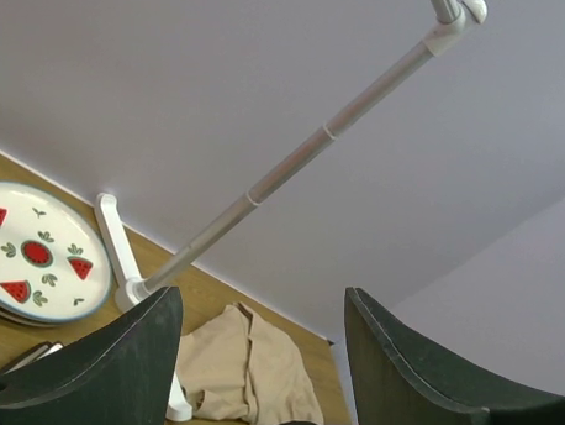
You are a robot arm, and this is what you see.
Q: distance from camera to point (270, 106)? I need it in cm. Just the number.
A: 73.0
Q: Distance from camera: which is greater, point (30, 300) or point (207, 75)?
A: point (207, 75)
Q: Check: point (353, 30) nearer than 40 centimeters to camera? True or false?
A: False
